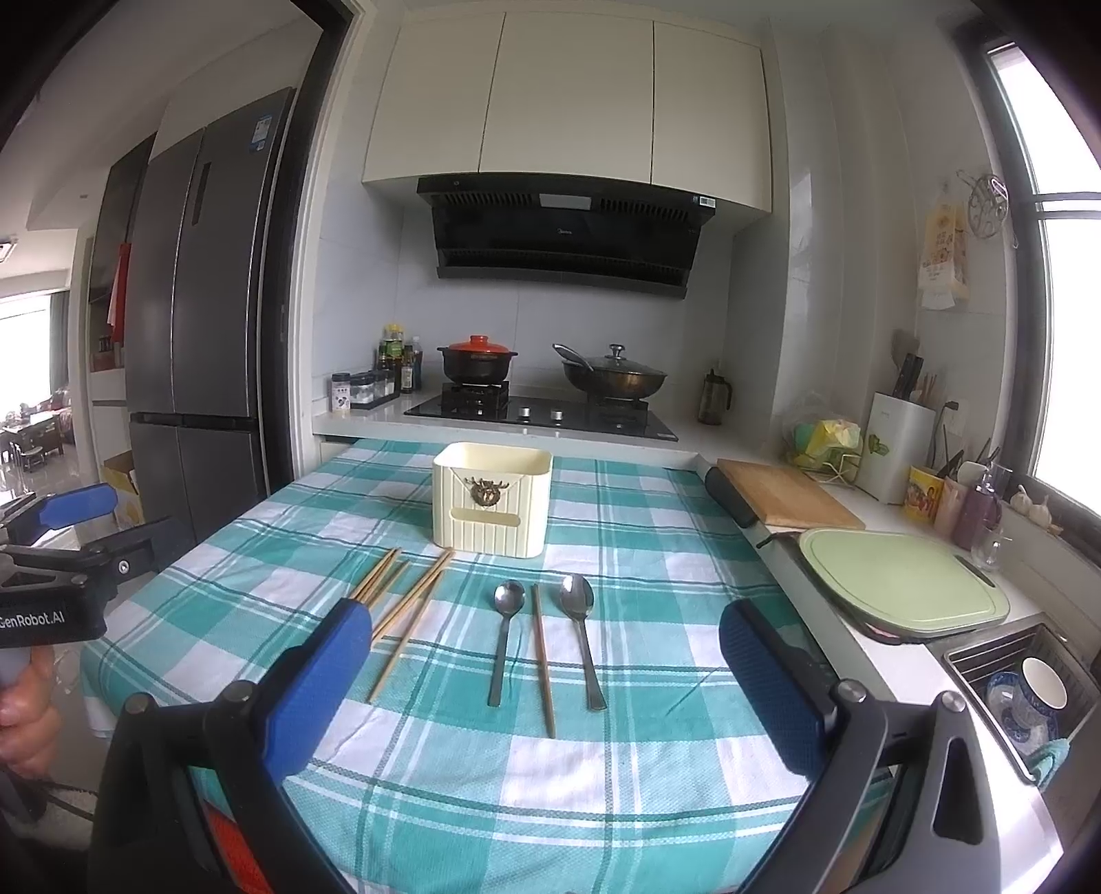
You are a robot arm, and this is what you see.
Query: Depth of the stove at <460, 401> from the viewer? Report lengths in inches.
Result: 49 in or so.
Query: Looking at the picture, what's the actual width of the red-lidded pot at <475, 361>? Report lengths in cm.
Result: Around 21 cm, I'd say.
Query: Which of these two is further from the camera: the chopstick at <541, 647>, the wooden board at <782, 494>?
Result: It's the wooden board.
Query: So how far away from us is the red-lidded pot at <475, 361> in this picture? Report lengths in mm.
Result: Estimated at 1212 mm.
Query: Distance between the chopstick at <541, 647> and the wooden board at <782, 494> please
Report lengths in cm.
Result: Estimated: 54 cm.
